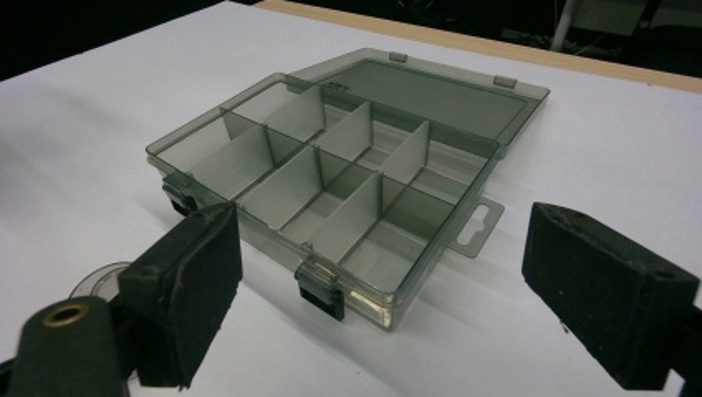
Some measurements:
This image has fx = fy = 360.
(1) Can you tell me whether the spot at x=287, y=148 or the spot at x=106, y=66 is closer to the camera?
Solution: spot at x=287, y=148
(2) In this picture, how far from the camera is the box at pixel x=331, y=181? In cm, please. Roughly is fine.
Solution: 24
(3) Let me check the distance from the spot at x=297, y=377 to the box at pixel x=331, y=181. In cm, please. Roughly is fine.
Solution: 12
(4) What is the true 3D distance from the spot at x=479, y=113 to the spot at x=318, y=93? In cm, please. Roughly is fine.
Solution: 14
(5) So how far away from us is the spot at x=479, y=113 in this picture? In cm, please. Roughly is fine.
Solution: 31
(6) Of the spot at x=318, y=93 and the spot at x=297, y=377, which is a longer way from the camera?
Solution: spot at x=318, y=93
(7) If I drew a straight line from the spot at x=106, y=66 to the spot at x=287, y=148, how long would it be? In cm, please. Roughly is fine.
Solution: 34
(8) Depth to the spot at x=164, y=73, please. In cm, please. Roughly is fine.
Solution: 42
